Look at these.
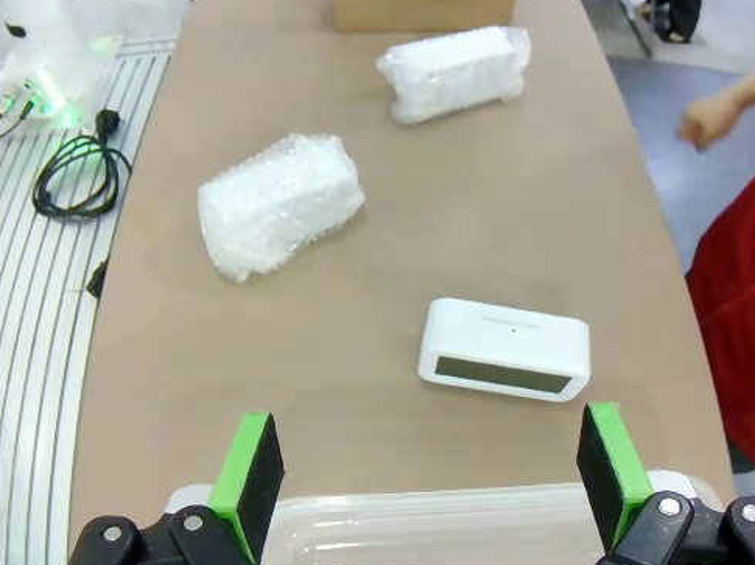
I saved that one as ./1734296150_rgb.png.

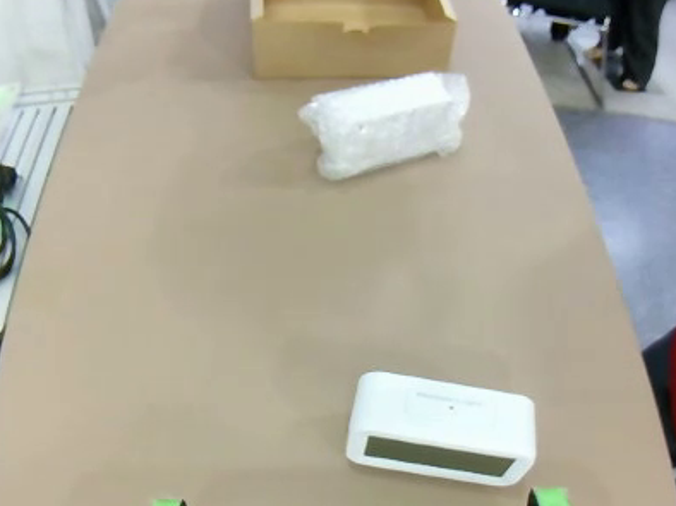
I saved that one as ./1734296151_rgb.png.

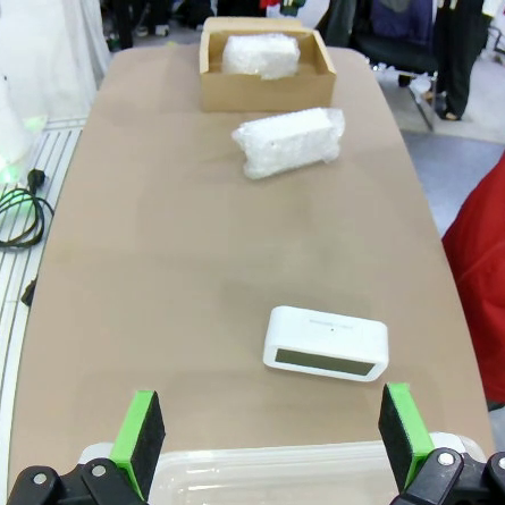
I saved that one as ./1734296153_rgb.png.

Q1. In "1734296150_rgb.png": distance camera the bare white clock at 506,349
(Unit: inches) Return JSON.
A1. {"value_in": 16.9}

